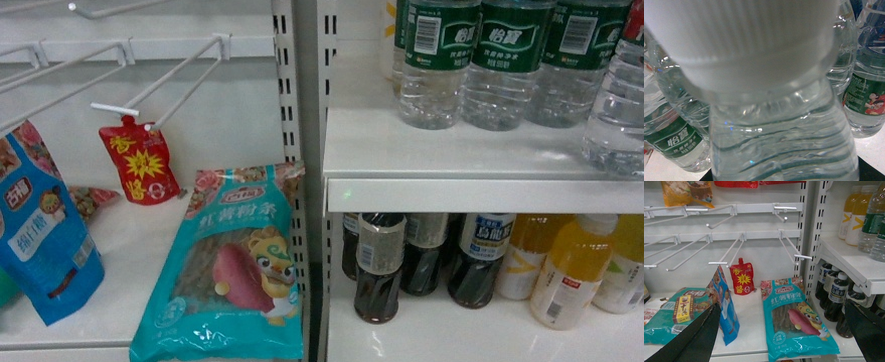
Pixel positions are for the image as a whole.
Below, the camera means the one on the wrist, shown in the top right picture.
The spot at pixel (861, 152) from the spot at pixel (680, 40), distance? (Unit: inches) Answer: roughly 12 inches
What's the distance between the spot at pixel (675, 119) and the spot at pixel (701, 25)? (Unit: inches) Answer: roughly 5 inches
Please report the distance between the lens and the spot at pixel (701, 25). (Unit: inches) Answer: roughly 7 inches
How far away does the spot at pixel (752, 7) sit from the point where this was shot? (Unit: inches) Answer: roughly 7 inches
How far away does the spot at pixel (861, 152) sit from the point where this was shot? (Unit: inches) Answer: roughly 9 inches
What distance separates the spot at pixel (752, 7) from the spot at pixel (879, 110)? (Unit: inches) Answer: roughly 8 inches
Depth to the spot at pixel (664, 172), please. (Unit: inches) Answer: roughly 10 inches
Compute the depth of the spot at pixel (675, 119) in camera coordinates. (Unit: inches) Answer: roughly 7 inches
